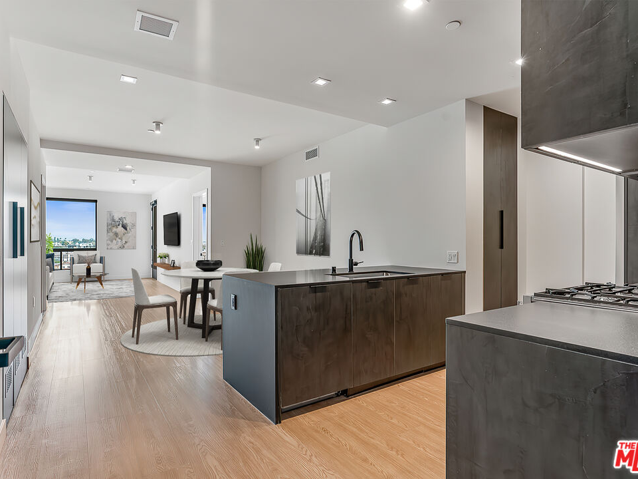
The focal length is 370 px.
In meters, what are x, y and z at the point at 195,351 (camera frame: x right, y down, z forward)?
(-1.33, 1.20, 3.94)

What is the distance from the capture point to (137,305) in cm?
421

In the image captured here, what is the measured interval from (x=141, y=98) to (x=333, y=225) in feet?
9.62

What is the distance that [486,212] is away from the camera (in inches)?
152

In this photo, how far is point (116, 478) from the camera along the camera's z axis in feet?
6.08

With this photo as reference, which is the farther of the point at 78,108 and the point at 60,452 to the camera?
the point at 78,108

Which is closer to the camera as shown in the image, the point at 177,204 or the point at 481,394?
the point at 481,394

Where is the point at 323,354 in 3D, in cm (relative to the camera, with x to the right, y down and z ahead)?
(3, 82, 264)

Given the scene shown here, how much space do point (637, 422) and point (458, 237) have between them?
2.81 metres

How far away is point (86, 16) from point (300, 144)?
379 cm

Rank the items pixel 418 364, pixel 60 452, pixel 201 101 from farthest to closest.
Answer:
pixel 201 101, pixel 418 364, pixel 60 452

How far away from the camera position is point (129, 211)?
11.7 meters

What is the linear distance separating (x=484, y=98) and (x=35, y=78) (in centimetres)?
427

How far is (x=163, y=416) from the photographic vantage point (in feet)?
8.22

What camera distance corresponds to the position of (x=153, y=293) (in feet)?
27.0

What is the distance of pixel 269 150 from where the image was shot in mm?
6249

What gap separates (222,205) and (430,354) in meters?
4.98

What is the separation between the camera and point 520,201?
4.30m

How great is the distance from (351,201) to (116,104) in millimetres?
3044

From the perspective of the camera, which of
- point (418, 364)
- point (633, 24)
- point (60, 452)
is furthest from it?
point (418, 364)

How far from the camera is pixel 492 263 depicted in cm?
393

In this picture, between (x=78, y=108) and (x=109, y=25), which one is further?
(x=78, y=108)

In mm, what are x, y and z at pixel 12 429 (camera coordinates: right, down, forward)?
(-1931, 1195, 2289)
